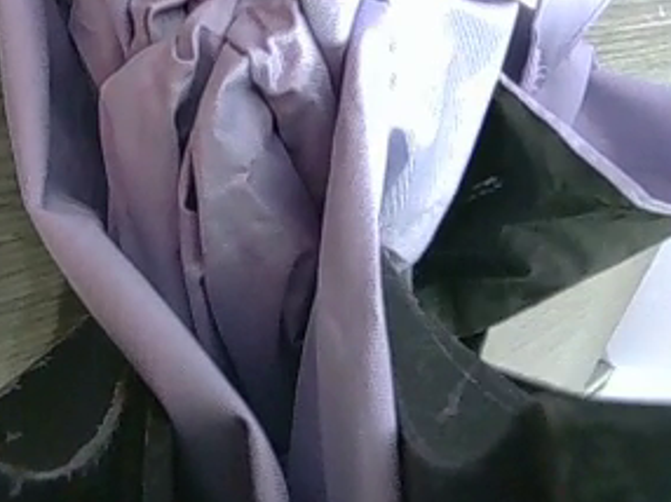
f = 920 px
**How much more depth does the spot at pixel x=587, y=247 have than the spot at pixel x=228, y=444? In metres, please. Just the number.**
0.097

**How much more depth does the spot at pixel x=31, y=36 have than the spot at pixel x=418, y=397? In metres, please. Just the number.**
0.031

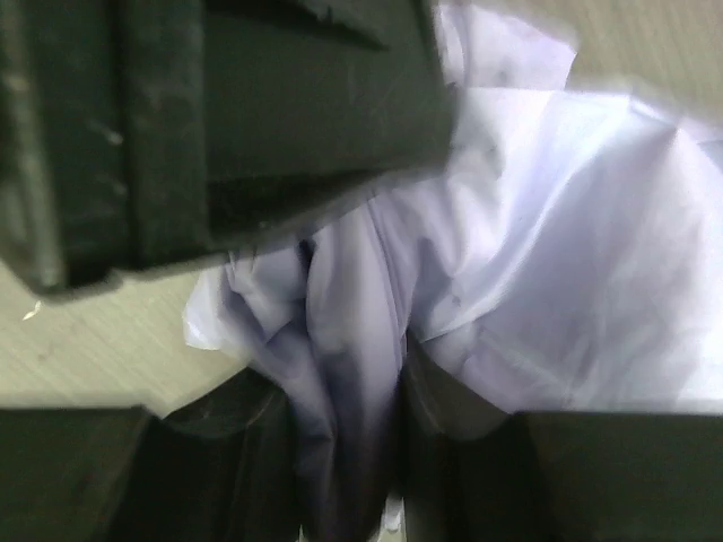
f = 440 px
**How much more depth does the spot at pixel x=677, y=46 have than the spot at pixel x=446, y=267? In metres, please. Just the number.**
0.037

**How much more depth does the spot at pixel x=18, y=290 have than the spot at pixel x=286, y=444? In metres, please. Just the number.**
0.037

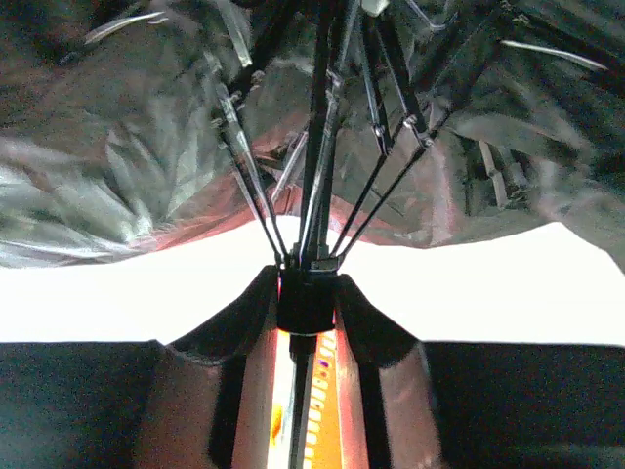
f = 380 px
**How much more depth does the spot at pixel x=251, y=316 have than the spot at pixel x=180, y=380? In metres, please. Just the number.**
0.053

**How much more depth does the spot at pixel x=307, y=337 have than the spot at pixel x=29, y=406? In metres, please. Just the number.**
0.099

